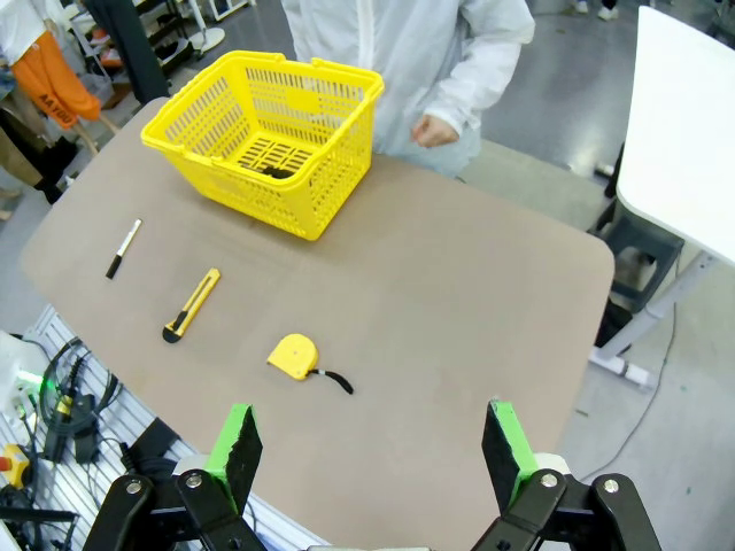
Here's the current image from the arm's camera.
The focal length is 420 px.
Measured in 3D, the distance from the spot at (21, 398) to the spot at (423, 305) is 90.3 cm.
The estimated depth of the spot at (558, 309) from the camera is 57.6 cm.
The distance of the spot at (439, 476) from the spot at (322, 203) is about 41.8 cm.
